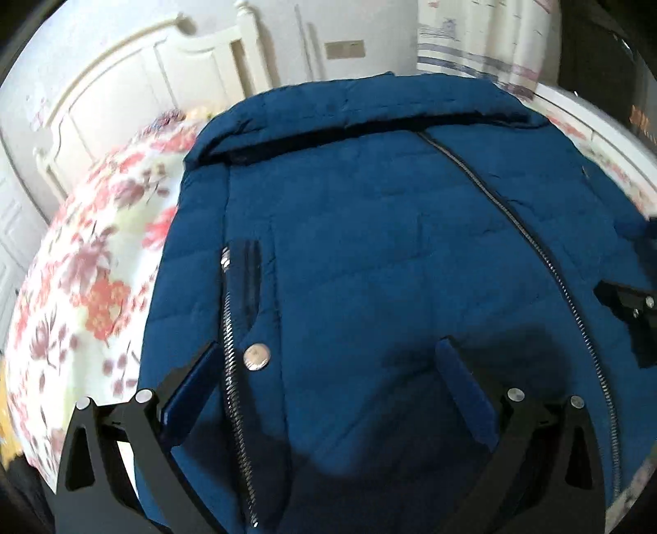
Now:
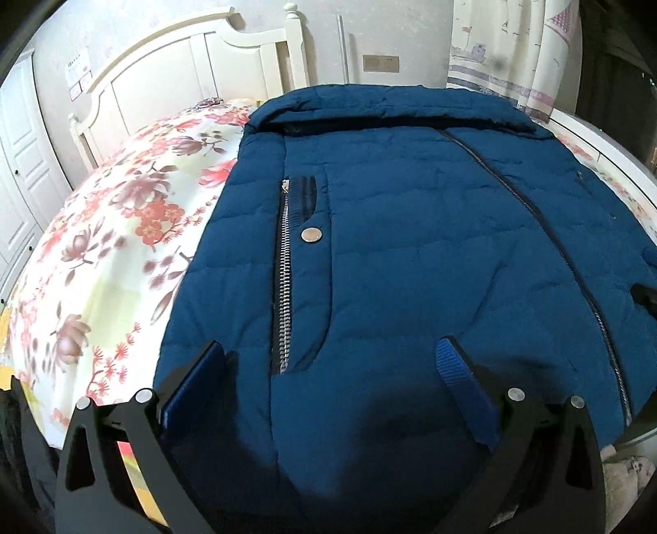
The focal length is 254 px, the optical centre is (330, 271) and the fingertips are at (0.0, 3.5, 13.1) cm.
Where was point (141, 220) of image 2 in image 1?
[89, 310]
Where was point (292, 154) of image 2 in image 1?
[236, 200]
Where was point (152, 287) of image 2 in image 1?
[115, 395]
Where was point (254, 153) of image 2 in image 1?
[194, 201]
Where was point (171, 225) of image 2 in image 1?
[119, 309]
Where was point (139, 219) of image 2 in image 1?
[86, 308]
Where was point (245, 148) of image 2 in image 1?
[185, 195]
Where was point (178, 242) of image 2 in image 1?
[128, 335]
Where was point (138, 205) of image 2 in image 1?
[83, 289]
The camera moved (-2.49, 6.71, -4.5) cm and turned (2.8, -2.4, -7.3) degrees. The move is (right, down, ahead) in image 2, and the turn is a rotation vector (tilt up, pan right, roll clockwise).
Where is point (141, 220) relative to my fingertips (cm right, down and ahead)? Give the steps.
In image 1: (89, 310)
Lens distortion: too large to triangulate
Depth ≈ 20.7 cm
Right of the camera ≈ -19.7 cm
Down from the camera ≈ -5.4 cm
Offset = (right, down, depth) − fingertips = (-19.7, -5.4, 20.7) − (0.0, 3.5, 13.1) = (-19.7, -8.9, 7.6) cm
Between the fingers? no
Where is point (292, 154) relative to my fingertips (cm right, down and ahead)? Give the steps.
In image 1: (236, 200)
Lens distortion: too large to triangulate
Depth ≈ 25.2 cm
Right of the camera ≈ -4.0 cm
Down from the camera ≈ -12.7 cm
Offset = (right, down, depth) − fingertips = (-4.0, -12.7, 25.2) − (0.0, 3.5, 13.1) = (-4.0, -16.2, 12.1) cm
Between the fingers? no
